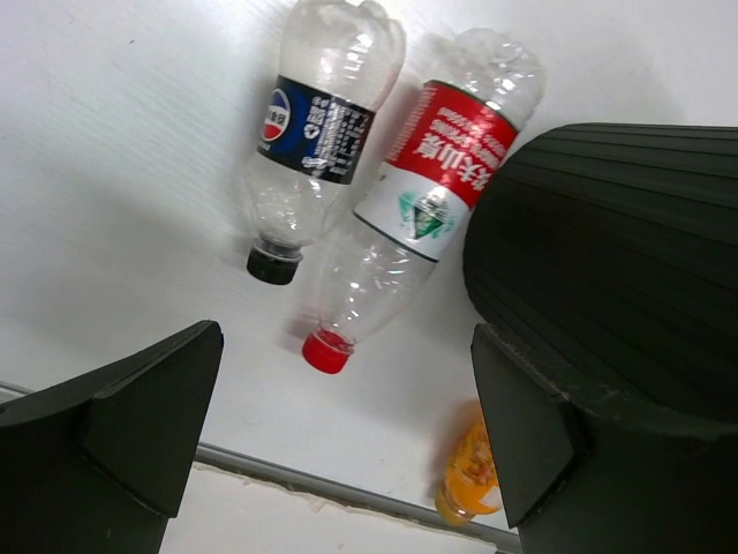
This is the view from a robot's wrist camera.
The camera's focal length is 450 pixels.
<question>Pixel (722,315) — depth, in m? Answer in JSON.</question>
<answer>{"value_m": 0.17}</answer>
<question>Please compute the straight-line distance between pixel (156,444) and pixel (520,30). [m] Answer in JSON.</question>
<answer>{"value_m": 0.31}</answer>
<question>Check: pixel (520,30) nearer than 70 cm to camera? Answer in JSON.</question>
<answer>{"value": true}</answer>
